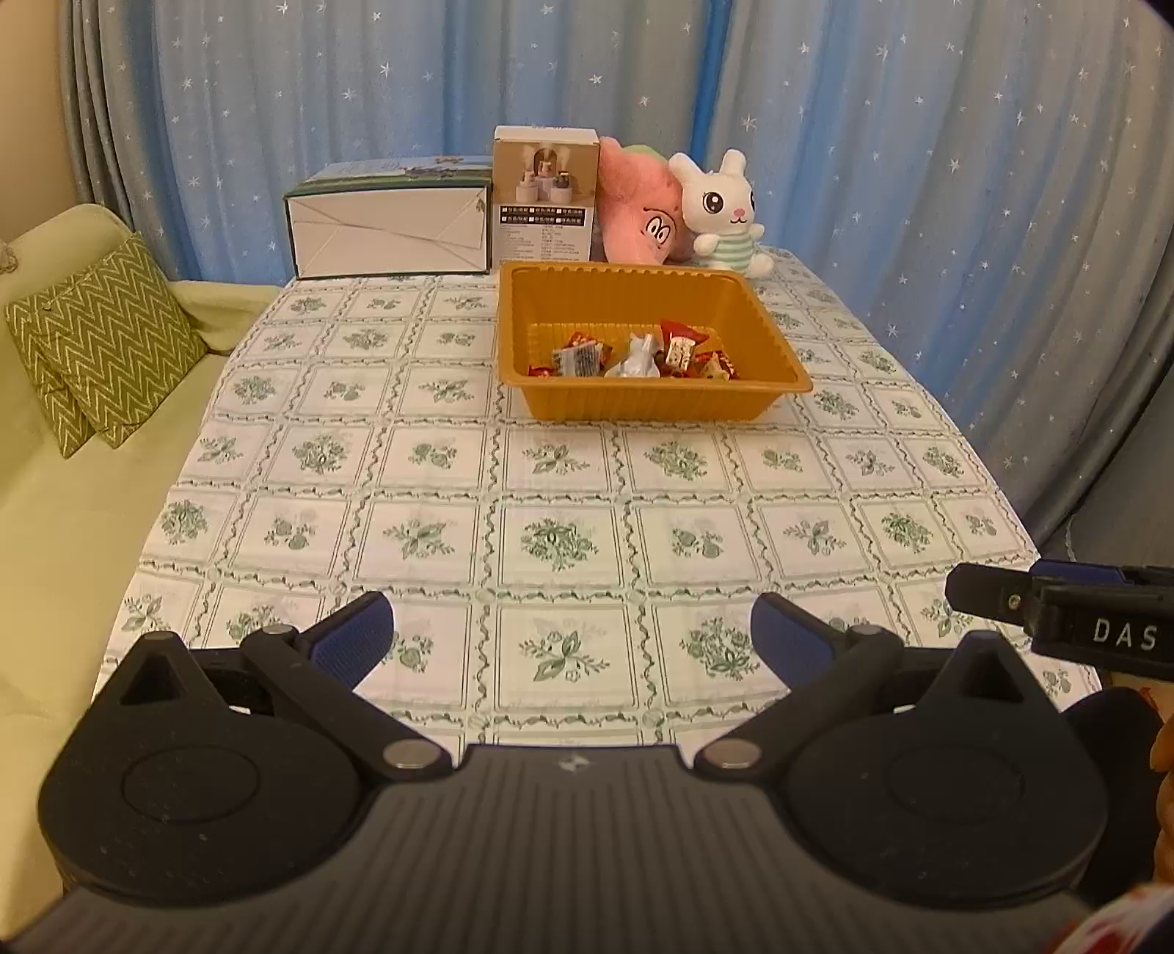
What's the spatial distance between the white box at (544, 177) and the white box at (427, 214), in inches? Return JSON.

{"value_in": 6.1}

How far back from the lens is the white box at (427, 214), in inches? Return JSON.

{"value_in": 24.7}

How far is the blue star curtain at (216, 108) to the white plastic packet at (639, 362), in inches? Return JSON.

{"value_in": 46.1}

